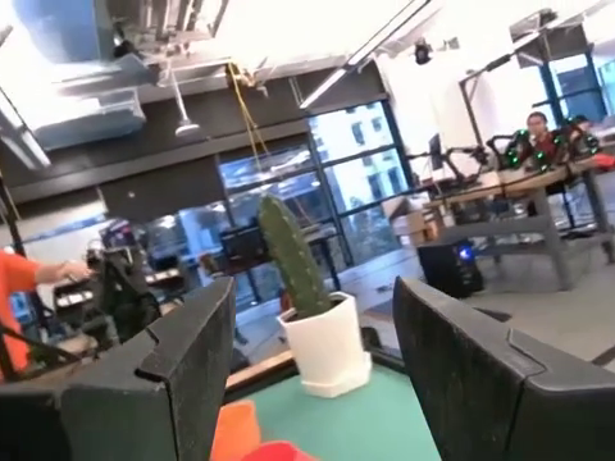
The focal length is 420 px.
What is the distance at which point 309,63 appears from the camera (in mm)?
5213

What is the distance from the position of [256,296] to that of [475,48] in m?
3.48

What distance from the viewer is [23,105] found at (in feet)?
11.49

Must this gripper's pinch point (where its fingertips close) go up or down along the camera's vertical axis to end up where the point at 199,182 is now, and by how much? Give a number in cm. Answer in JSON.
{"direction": "up", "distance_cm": 57.6}

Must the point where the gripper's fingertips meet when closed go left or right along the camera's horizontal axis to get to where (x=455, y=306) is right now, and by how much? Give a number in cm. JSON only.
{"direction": "right", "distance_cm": 2.6}

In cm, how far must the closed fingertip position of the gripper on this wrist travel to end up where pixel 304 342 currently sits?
58.8

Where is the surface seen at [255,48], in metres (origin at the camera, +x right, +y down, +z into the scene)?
(-0.565, -1.966, 4.485)

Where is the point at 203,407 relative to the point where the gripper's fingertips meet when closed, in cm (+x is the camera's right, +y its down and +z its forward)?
(-2.4, 1.4, -3.3)

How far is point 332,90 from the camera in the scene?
5.34 m

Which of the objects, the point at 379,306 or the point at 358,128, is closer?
the point at 379,306

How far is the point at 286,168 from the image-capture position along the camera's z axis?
5103mm

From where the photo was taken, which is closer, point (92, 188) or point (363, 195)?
point (92, 188)

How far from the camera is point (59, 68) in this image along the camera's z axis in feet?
11.08

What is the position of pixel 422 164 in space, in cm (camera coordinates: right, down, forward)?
(120.6, -70.0, 451.5)

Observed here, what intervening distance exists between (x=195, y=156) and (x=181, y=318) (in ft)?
16.37

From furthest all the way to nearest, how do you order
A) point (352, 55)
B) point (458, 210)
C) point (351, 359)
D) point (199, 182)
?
1. point (352, 55)
2. point (199, 182)
3. point (458, 210)
4. point (351, 359)

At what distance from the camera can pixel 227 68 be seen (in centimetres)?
470.8

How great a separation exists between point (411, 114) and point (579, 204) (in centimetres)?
238.4

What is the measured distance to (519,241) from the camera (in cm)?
343.6

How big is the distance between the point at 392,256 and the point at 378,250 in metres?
0.19

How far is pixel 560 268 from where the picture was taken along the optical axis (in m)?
2.96

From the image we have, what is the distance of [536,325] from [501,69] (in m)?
2.47

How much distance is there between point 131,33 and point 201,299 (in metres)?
4.20

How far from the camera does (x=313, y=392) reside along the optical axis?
2.286ft

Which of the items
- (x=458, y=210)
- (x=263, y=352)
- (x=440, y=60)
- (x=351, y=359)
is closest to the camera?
(x=351, y=359)

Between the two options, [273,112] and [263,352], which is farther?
[273,112]

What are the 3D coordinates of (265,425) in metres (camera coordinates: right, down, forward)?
(-0.065, 0.301, 0.641)
